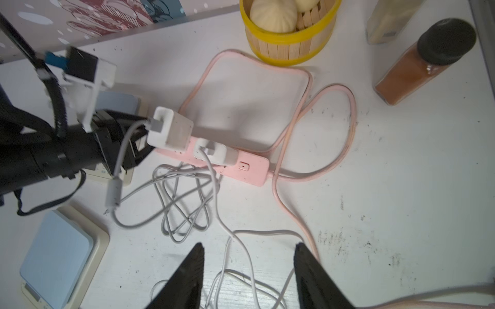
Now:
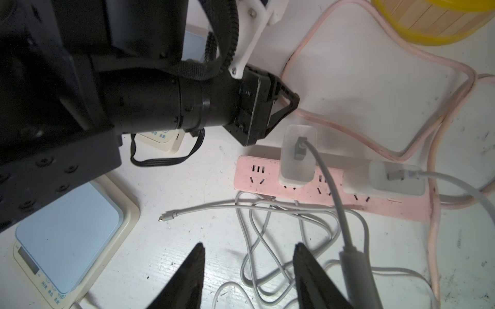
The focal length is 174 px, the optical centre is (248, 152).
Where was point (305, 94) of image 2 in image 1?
[215, 116]
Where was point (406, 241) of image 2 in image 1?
[303, 213]
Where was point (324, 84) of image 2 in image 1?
[228, 105]
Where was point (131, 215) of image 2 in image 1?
[100, 239]
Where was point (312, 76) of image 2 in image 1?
[218, 102]
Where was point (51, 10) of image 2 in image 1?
out of view
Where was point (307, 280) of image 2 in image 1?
on the gripper
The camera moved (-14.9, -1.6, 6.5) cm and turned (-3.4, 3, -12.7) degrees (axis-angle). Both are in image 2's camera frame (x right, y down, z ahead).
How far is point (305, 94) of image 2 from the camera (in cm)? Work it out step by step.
In image 1: (215, 116)
Lens distortion: small
Corrected for the turn = (215, 116) rotated by (3.4, -3, 12.7) degrees = (215, 97)
Disparity in x = 215 - 305 = -90 px
Pixels from centre = 215 - 248 = -33 px
Depth = (focal length * move right - pixels from centre * move ahead) / disparity = (174 * (-14.9) - (-33) * 6.5) / (-90) = (-2592.6 - (-214.5)) / (-90) = -2378.1 / (-90) = 26.4 cm
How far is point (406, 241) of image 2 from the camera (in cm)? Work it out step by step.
In image 1: (303, 213)
Lens distortion: small, but non-square pixels can throw off triangulation
Depth by eye ≈ 22.1 cm
